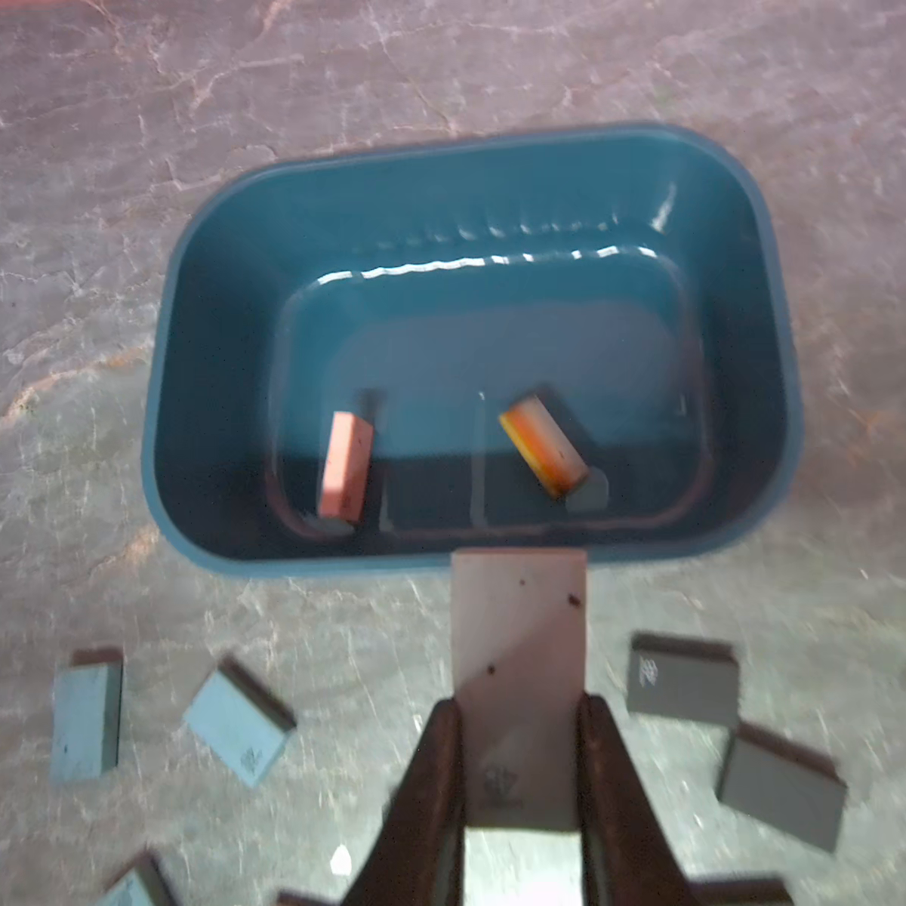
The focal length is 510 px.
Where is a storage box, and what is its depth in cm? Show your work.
Location: (186, 315)
Edge pixels: (153, 369), (791, 334)
Span in pixels = √((791 − 153)² + (369 − 334)²) = 639 px
Actual span ≈ 24.6 cm
Distance = focal length × actual span ÷ span in pixels = 510 × 24.6 ÷ 639 = 19.6 cm
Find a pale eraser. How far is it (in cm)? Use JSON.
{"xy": [519, 629], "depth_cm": 9.2}
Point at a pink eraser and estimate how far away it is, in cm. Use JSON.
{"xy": [345, 466], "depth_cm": 22.7}
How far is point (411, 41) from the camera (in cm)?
31.5
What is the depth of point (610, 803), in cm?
6.8
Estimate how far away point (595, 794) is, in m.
0.071
